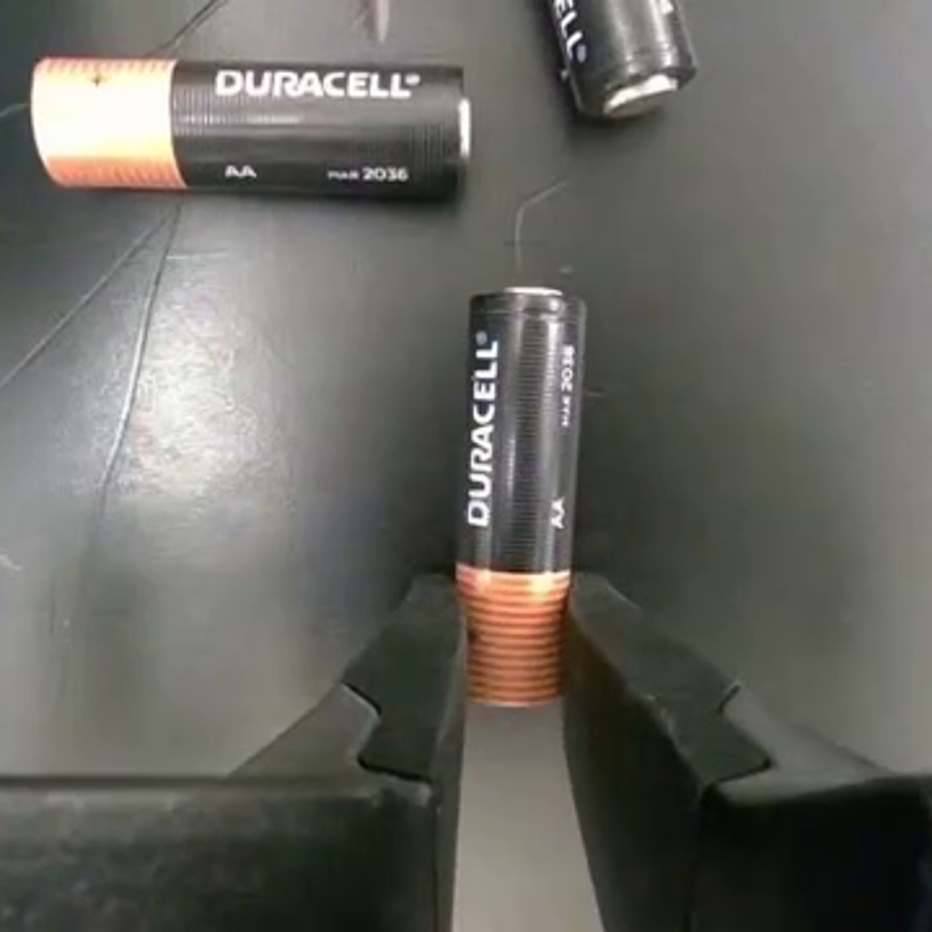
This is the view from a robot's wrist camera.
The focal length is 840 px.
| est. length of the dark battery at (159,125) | 5.2 cm |
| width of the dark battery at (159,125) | 1.4 cm |
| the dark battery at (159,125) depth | 9.9 cm |
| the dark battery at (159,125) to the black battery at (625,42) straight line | 5.5 cm |
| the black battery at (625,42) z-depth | 9.6 cm |
